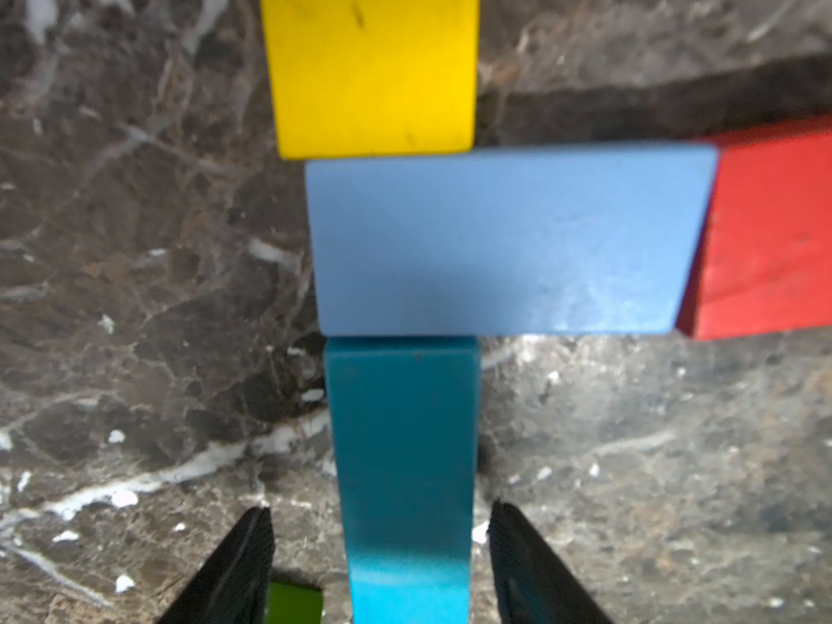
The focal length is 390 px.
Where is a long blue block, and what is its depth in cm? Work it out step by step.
Position in the image: (490, 241)
Edges: (312, 242), (699, 237)
Apparent size = sqrt((699 - 312)^2 + (242 - 237)^2) = 387 px
Physical size: about 5.8 cm
Distance from the camera = focal length * physical size / apparent size = 390 * 5.8 / 387 = 5.8 cm
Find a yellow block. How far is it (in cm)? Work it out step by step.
Position in the image: (370, 32)
Edges: (268, 62), (476, 62)
Apparent size = 476 - 268 = 208 px
Physical size: about 2.8 cm
Distance from the camera = focal length * physical size / apparent size = 390 * 2.8 / 208 = 5.2 cm
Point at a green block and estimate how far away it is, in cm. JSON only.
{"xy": [294, 606], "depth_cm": 11.0}
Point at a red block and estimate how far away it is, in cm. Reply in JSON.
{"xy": [820, 234], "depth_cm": 5.6}
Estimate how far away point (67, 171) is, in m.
0.08
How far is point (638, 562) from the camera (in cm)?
10.2
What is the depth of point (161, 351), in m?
0.09
